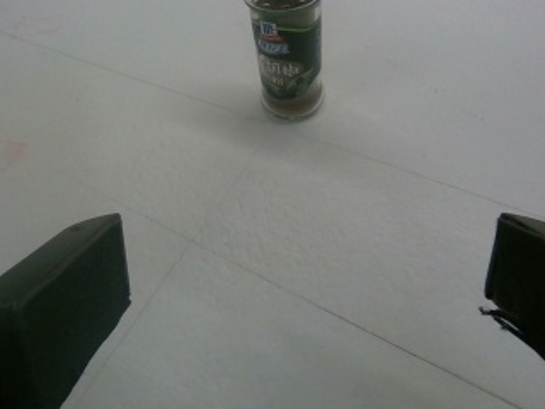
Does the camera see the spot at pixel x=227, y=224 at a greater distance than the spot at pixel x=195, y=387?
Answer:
Yes
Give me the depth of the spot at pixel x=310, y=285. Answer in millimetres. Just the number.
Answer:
183
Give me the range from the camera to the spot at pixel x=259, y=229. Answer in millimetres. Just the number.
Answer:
202
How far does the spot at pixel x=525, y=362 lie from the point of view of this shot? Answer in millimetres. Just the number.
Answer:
156
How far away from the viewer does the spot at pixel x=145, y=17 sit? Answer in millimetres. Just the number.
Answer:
324
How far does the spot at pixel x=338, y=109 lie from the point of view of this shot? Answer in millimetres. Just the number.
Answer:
242
